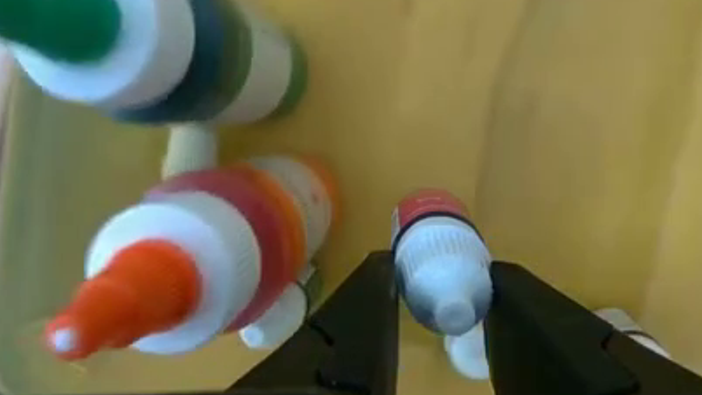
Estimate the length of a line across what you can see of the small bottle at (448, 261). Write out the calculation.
True size ≈ 1.6 cm
Edges: (398, 264), (490, 259)
Size in the image = sqrt((490 - 398)^2 + (264 - 259)^2) = 92 px
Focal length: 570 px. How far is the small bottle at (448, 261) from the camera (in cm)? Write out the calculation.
Distance from the camera = focal length * true size / size in the image = 570 * 1.6 / 92 = 9.9 cm
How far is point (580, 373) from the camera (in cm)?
6.6
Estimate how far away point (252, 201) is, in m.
0.116
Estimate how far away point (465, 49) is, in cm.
18.5
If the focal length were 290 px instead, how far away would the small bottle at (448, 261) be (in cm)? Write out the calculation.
Distance from the camera = focal length * true size / size in the image = 290 * 1.6 / 92 = 5.0 cm
